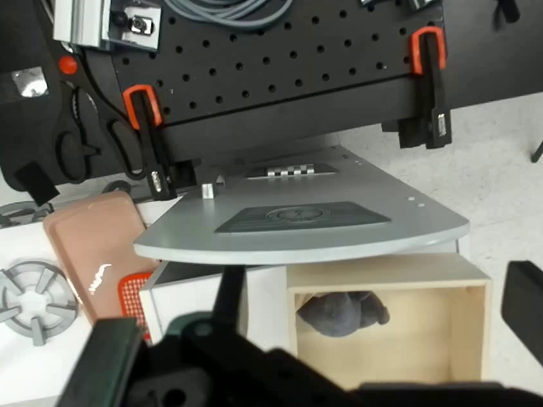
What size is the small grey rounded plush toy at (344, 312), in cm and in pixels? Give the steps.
Real span ≈ 5.6 cm
Edges: (306, 322), (382, 303)
Span in pixels = √((382 - 306)² + (322 - 303)²) = 78 px
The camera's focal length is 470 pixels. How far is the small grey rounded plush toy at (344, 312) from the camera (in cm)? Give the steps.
Distance from the camera = focal length × real span / span in pixels = 470 × 5.6 / 78 = 33.7 cm
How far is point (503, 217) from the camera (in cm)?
117.6
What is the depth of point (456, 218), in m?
0.359
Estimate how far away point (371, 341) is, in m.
0.373
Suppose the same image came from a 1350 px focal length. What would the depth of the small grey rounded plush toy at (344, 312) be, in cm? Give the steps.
Distance from the camera = focal length × real span / span in pixels = 1350 × 5.6 / 78 = 96.9 cm
